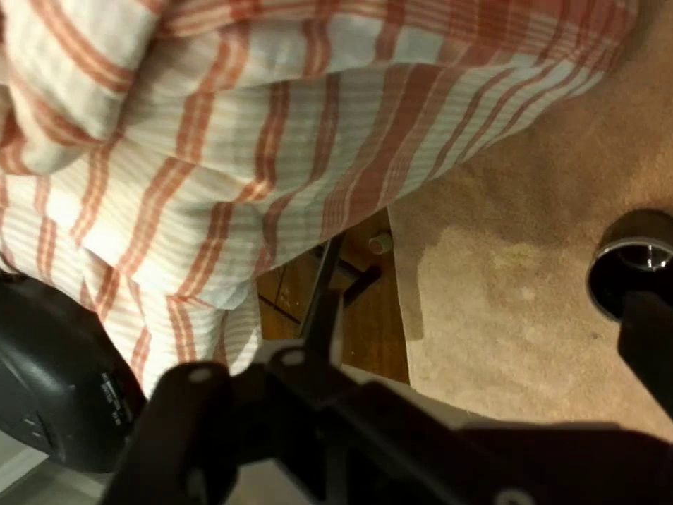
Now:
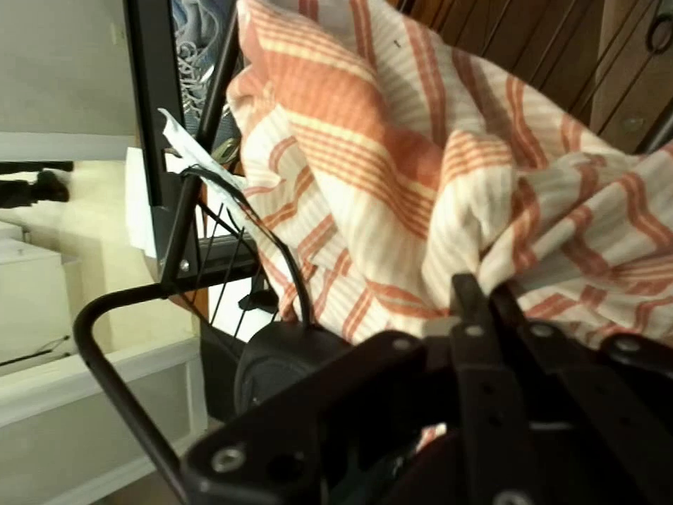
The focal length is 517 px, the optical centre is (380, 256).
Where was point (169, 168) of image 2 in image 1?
out of view
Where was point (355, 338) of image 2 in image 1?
[58, 279]
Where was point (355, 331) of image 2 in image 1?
[53, 270]
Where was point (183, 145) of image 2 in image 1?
out of view
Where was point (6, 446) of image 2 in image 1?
out of view
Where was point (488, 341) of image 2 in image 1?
on the gripper
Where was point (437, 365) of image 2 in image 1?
on the gripper
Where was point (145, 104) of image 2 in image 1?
out of view
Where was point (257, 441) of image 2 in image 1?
on the gripper
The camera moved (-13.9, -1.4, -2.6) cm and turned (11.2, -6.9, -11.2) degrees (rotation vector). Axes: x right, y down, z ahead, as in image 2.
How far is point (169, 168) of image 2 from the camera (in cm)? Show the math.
Same point in image 1: out of view, so can't triangulate
Estimated depth ~ 52.8 cm
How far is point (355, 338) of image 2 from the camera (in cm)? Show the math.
Same point in image 1: (58, 279)
Lens distortion: small
Corrected for the turn = (58, 279) rotated by (-11.2, 6.9, 11.2) degrees = (126, 322)
Disparity in x = 126 - 355 = -229 px
Pixels from centre = 126 - 380 = -254 px
Depth = (focal length * move right - pixels from centre * move ahead) / disparity = (517 * (-13.9) - (-254) * (-2.6)) / (-229) = (-7186.3 - 660.4) / (-229) = -7846.7 / (-229) = 34.3 cm
